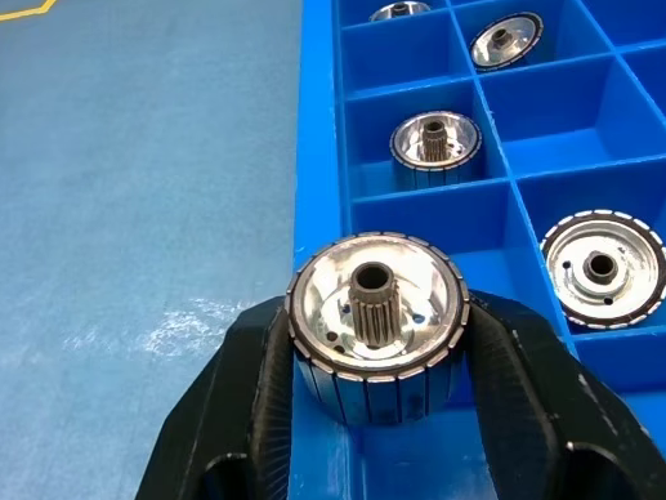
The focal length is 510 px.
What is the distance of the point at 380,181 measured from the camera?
0.21 m

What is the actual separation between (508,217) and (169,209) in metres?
0.15

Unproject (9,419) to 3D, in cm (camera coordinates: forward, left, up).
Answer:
(18.3, 11.8, -6.2)

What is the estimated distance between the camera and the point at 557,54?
0.23 meters

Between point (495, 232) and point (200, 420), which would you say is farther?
point (495, 232)

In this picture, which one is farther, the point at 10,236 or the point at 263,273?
the point at 10,236

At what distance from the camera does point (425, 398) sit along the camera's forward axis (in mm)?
101

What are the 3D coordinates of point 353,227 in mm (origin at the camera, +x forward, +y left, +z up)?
(162, -7, 7)

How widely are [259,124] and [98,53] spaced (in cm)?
16.9

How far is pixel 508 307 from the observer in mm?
92

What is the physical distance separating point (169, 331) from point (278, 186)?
0.08 m

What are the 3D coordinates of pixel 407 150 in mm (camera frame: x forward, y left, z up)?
(189, -28, 37)

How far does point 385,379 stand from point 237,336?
0.03 metres

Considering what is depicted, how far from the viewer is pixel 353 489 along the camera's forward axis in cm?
9.2

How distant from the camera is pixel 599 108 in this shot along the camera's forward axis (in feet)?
0.65

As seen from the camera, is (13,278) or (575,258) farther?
(13,278)

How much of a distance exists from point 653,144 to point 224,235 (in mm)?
163

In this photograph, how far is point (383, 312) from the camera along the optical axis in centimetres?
9.8

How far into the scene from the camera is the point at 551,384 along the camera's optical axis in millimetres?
69

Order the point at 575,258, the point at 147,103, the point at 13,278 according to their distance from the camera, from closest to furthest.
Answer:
the point at 575,258, the point at 13,278, the point at 147,103

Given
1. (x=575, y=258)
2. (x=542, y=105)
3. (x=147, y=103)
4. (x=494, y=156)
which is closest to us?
(x=575, y=258)

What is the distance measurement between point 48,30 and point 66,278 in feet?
0.89

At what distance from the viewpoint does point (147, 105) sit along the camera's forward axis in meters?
0.29
